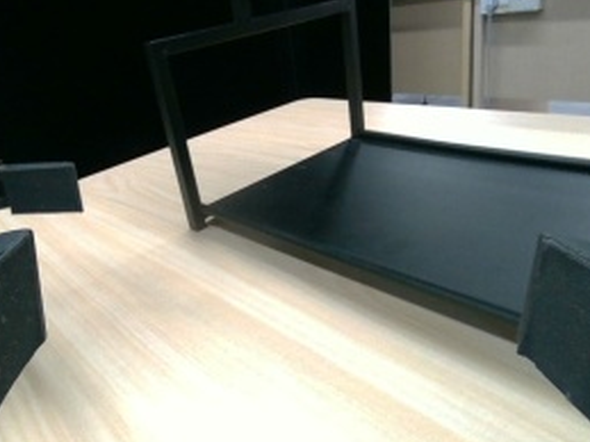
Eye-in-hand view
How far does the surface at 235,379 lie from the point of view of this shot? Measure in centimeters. 23.2 cm
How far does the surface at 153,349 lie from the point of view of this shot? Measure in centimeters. 25.7 cm
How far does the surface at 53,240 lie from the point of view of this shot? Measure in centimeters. 39.3 cm
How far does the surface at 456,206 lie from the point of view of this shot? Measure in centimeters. 34.5 cm
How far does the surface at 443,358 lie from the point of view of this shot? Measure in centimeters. 23.3 cm
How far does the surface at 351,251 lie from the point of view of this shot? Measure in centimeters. 29.6 cm
